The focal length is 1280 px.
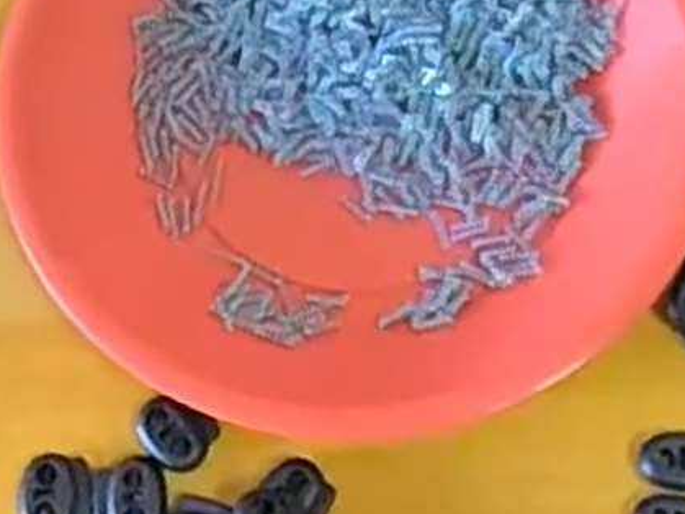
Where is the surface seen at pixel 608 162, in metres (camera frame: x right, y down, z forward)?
(0.075, -0.027, 0.360)

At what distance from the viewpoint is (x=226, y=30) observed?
379 millimetres

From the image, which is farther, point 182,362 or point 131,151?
point 131,151

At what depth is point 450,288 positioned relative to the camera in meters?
0.355

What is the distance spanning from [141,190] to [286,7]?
2.72 inches

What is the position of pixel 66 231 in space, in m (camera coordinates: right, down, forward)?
(-0.075, -0.007, 0.346)

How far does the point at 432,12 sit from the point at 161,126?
86 mm

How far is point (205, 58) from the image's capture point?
1.242 feet

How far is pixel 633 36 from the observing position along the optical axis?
0.365 m

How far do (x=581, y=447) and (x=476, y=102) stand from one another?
10.1cm

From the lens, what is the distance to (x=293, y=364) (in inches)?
13.59

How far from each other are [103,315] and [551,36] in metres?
0.150

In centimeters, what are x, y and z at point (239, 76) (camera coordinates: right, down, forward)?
(-3.0, -5.3, 37.6)

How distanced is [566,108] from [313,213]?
0.079 m

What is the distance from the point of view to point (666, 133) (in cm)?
34.9

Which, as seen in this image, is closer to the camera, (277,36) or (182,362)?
(182,362)

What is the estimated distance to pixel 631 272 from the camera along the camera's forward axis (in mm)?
338

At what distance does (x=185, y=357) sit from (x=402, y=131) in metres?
0.090

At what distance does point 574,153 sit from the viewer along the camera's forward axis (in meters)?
0.365

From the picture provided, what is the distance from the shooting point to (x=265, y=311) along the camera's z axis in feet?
1.153
